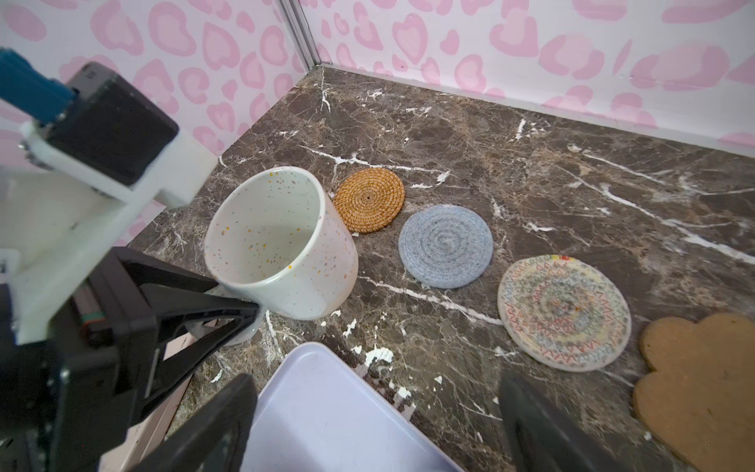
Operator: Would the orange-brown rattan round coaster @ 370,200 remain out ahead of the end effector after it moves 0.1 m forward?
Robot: yes
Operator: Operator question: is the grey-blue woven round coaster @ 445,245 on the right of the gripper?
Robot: yes
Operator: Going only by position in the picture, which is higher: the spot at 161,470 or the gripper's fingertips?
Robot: the gripper's fingertips
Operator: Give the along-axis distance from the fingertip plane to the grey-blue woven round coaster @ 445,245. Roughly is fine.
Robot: 8 in
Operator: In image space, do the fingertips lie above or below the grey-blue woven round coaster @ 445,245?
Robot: below
